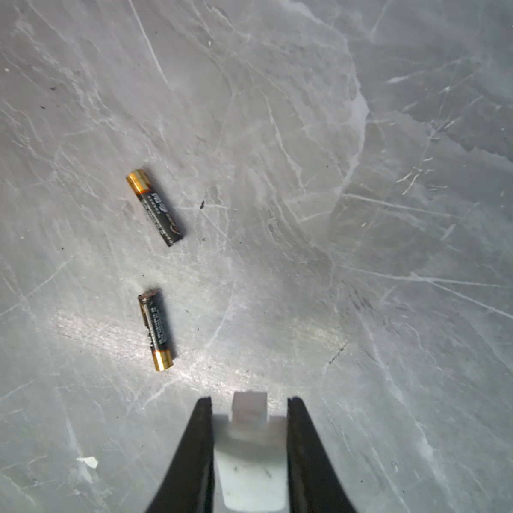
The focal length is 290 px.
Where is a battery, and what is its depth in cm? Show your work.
Location: (157, 212)
Edge pixels: (133, 172), (175, 241)
Apparent size = √((175 − 133)² + (241 − 172)²) = 81 px
True size ≈ 4.2 cm
Distance from the camera = focal length × true size / apparent size = 290 × 4.2 / 81 = 15.0 cm
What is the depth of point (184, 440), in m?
0.07
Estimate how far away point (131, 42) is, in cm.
15.9
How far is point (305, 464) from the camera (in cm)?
6.7
